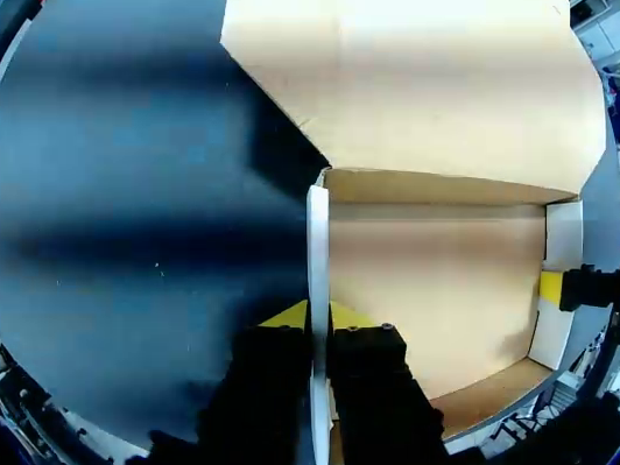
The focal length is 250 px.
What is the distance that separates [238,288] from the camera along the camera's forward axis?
11.2cm

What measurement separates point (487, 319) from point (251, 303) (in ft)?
0.48

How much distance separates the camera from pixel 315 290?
0.09 m

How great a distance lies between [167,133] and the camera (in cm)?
10.5

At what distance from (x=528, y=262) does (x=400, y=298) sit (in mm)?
112

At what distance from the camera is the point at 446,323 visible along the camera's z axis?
0.393ft

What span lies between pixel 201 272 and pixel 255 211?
0.04 meters

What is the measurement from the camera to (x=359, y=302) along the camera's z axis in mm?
118

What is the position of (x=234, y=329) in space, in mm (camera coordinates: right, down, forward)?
(-38, 49, 113)

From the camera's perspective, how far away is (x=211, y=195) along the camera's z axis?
0.357ft

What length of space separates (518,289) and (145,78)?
28.2 centimetres

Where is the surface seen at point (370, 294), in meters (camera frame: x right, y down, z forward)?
(0.030, 0.031, 0.118)

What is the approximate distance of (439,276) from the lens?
0.391ft

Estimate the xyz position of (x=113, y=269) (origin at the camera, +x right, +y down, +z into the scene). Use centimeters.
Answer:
(-11.1, 2.4, 10.6)

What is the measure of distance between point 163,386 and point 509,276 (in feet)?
0.77

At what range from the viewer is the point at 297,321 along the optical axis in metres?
0.09

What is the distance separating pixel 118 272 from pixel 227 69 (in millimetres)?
127

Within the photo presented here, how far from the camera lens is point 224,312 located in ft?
0.37
